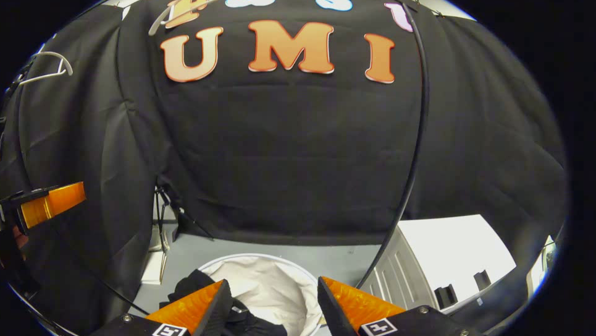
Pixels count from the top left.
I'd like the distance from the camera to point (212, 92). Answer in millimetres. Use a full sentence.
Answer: In this image, the depth of point (212, 92) is roughly 794 mm.
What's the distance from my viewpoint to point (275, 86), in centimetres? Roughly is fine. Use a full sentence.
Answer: Looking through the camera, point (275, 86) is about 81 cm away.
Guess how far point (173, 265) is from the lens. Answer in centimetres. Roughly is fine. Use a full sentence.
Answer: The camera sees point (173, 265) at a depth of 95 cm.
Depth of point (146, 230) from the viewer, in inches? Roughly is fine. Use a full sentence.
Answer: Point (146, 230) sits 35 in from the camera.
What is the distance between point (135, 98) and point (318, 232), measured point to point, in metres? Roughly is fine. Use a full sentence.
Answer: The 3D distance between point (135, 98) and point (318, 232) comes to 1.44 m.
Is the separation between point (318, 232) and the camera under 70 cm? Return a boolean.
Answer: False
